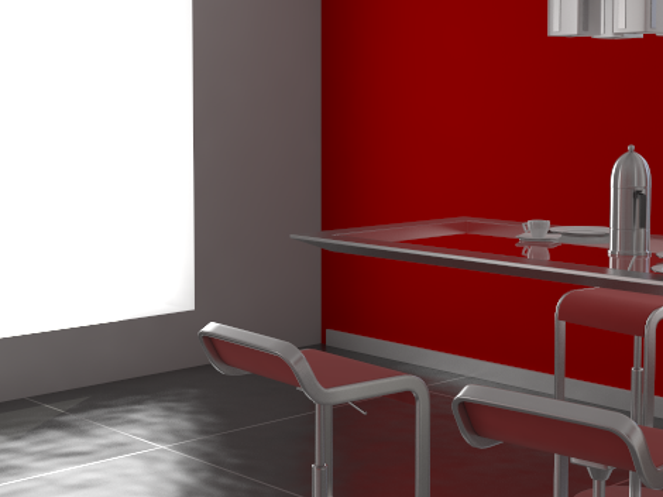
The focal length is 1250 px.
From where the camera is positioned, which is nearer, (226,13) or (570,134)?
(570,134)

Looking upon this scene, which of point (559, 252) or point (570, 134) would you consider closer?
point (559, 252)

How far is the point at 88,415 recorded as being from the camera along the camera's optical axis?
5.55 metres

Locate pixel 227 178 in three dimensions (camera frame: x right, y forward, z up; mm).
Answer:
(-549, 6596, 370)

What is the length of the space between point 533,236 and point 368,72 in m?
3.24

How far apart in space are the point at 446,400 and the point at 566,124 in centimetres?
139

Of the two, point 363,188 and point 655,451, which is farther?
point 363,188

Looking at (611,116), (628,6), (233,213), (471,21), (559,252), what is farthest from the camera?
(233,213)

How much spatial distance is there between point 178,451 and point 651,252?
2369mm

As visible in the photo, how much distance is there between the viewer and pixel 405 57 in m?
6.51

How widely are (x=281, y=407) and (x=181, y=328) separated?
0.98 metres

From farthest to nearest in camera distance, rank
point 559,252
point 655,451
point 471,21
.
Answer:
point 471,21
point 559,252
point 655,451

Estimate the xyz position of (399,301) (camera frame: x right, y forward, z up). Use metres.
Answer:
(0.36, 6.69, -0.28)

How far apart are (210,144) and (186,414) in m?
1.56

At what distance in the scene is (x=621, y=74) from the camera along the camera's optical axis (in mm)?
5578

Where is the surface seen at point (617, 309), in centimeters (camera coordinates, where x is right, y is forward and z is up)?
(94, 415, -20)

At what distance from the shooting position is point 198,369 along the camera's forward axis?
6493mm

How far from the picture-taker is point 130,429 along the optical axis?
17.5ft

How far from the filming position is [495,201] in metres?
6.16

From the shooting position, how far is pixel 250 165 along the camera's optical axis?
669 centimetres

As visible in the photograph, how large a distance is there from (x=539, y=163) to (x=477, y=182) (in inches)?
15.4

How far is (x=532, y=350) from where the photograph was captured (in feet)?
19.9

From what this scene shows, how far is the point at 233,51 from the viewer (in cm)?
654
